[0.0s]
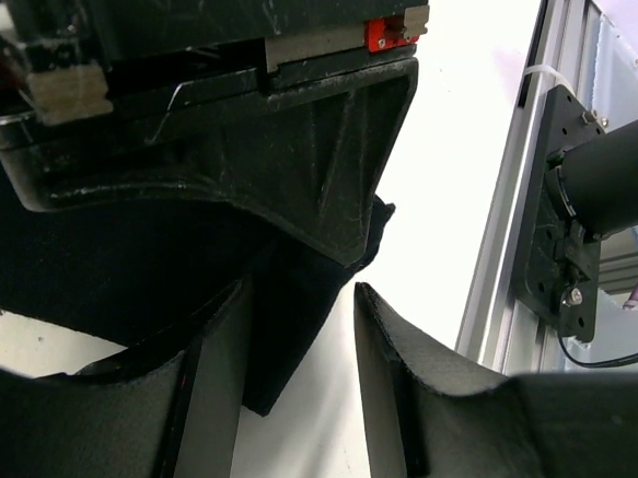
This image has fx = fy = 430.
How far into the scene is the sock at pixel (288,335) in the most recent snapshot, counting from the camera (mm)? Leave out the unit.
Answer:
169
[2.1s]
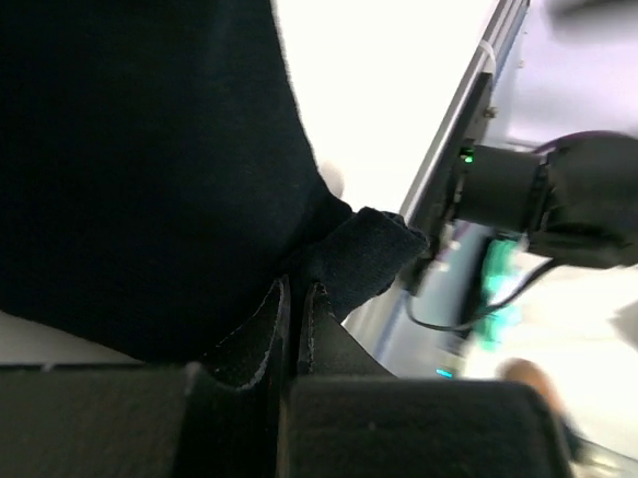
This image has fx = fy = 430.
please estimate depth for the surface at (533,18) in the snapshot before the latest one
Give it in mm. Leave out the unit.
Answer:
380
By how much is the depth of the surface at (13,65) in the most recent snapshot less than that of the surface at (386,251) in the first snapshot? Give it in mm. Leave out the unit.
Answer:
144
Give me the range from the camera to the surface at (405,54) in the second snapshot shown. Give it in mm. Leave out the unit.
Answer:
216
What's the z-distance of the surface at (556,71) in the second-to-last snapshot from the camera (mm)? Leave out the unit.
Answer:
368
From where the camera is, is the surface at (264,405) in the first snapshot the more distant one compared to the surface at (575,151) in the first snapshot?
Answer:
no
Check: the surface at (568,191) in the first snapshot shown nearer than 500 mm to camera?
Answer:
yes
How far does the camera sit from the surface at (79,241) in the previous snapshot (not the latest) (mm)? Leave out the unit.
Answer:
140
